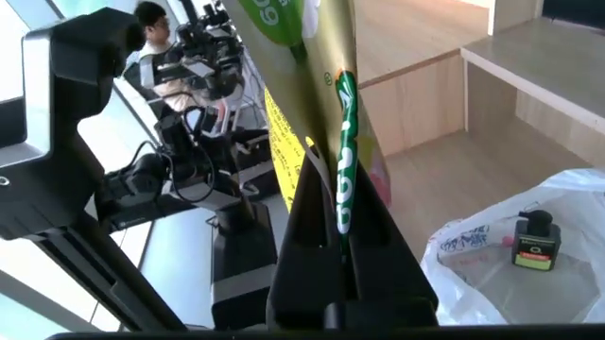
Prompt: Is the distance from the camera to pixel (44, 143) greater than the distance to pixel (197, 127)? Return a boolean.
Response: false

Prompt: what depth is pixel (192, 77) at
In centimeters, please. Round it. Say it as you would aloud.
Response: one hundred sixty-four centimetres

Prompt: Is pixel (164, 317) or pixel (220, 195) the nearer one?
Response: pixel (164, 317)

Prompt: what depth is pixel (23, 178) at
In centimeters, please. Round it. Say it as you would aloud.
Response: twenty-five centimetres

Prompt: need distance pixel (192, 77) to pixel (197, 127)
In centimeters, please. Round it. Say it as you would aloud.
Response: one hundred thirteen centimetres

Prompt: What's the straight distance from pixel (164, 317) over to pixel (23, 178) in centimeters? Round it. Say it as you would aloud.
Response: twenty-three centimetres

Prompt: Find the distance between pixel (49, 155) and pixel (220, 195). In centimeters, please. Round it. Say it as you would aloud.
Response: forty-six centimetres

Prompt: Estimate depth: pixel (49, 155). In centimeters, please. Round it. Say it as you would aloud.
Response: twenty-four centimetres

